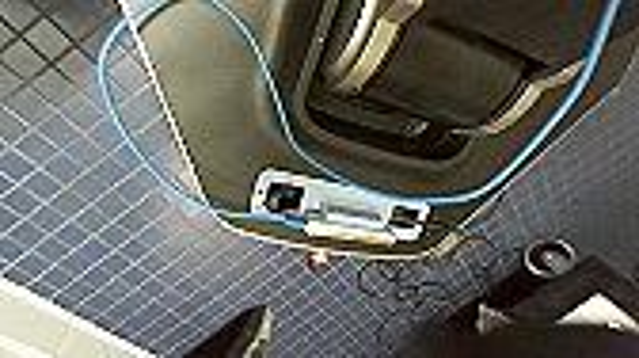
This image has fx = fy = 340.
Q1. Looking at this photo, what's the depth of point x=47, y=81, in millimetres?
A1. 552 millimetres

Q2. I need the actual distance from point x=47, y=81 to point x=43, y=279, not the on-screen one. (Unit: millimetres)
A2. 417 millimetres

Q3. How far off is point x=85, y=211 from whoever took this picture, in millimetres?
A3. 666 millimetres

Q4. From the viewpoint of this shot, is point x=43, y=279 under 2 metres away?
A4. Yes

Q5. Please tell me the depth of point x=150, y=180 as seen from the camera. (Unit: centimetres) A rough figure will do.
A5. 67 centimetres

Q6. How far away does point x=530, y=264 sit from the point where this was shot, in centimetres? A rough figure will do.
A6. 105 centimetres

